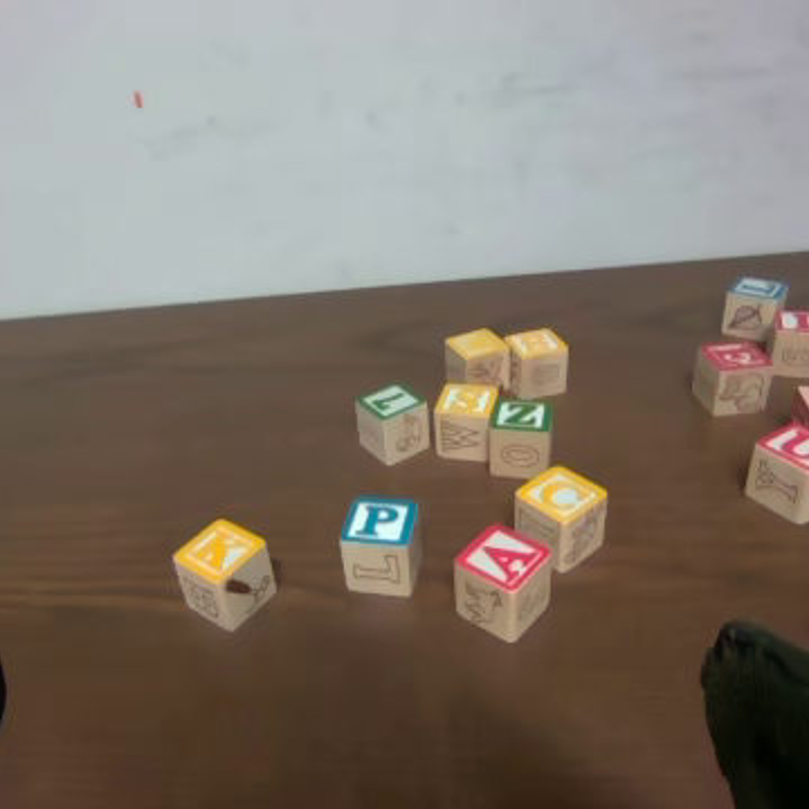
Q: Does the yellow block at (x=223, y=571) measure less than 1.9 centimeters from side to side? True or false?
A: False
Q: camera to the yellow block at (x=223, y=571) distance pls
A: Estimated at 303 millimeters.
